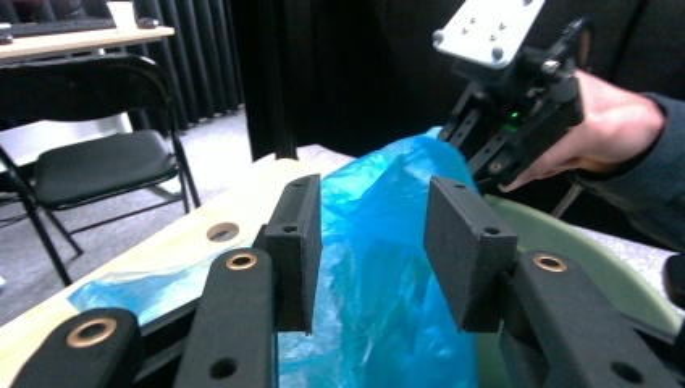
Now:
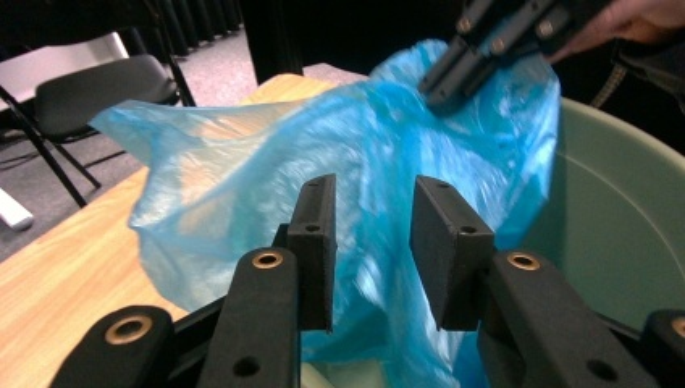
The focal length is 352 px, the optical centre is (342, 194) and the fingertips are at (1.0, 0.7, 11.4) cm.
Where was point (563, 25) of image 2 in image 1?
[508, 165]
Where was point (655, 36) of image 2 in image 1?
[601, 168]
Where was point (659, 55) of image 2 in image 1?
[610, 181]
